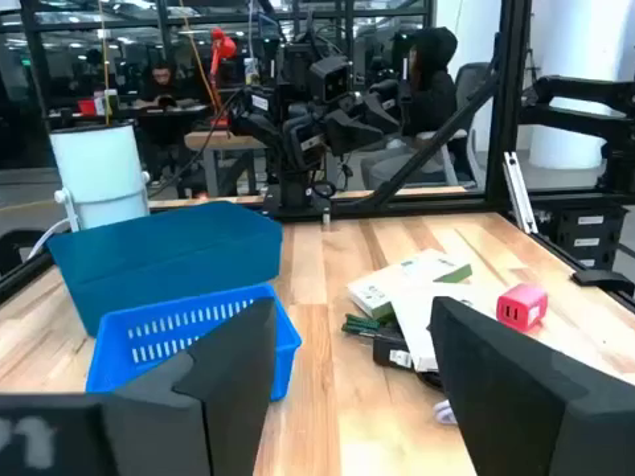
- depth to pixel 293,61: 613 mm.
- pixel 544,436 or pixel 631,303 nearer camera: Pixel 544,436.
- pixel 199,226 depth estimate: 661 mm.
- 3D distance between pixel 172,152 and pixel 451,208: 3265 mm.
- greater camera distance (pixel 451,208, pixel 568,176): Pixel 568,176.
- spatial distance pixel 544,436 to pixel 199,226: 638 mm.
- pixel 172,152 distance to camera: 3623 mm.
